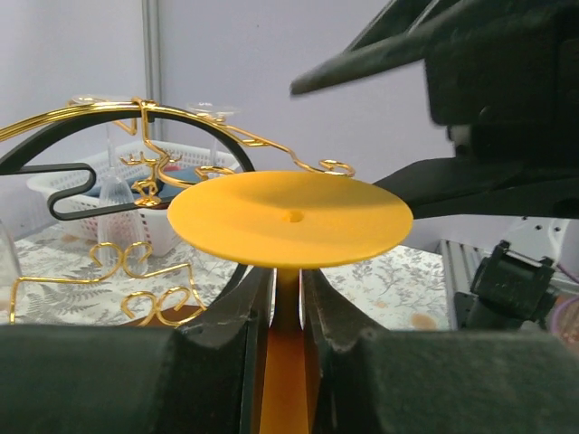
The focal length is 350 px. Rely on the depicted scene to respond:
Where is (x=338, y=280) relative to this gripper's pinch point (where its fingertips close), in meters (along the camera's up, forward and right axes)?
(-0.081, 0.447, 0.084)

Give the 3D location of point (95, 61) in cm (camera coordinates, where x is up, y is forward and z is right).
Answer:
(31.5, 68.1, -38.4)

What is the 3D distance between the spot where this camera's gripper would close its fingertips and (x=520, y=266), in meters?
0.389

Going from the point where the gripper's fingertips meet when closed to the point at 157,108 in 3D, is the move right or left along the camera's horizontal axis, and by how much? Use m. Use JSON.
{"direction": "left", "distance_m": 0.104}

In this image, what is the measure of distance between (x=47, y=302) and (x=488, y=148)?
540 mm

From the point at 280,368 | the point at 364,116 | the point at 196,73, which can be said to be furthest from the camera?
the point at 196,73

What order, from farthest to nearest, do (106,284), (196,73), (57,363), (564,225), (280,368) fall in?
(196,73)
(106,284)
(564,225)
(280,368)
(57,363)

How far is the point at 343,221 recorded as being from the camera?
10.6cm

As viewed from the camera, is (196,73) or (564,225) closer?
(564,225)

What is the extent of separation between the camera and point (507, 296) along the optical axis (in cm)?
42.1

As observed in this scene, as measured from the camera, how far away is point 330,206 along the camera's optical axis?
0.115 metres

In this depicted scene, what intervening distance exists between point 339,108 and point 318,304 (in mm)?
707

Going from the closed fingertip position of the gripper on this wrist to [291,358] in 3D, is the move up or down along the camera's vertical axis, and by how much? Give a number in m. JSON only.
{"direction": "down", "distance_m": 0.024}

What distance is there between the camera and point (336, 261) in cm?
8.9

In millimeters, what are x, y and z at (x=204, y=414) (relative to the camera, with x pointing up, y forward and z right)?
(-28, 50, -12)

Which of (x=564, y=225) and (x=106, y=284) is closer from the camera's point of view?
(x=564, y=225)

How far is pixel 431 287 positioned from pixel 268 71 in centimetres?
55.1

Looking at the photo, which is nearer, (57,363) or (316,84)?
(57,363)

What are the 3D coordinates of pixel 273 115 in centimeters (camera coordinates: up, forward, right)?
(23.9, 79.1, -4.0)

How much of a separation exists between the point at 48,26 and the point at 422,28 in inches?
27.71

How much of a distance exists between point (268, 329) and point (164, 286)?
460 millimetres

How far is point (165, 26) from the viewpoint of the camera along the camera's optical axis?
0.789 metres

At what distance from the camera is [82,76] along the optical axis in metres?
0.664

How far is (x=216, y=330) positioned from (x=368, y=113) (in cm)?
72.3

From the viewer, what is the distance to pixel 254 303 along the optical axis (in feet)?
0.307

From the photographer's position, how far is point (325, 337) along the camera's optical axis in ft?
0.226

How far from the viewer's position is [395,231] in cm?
10.1
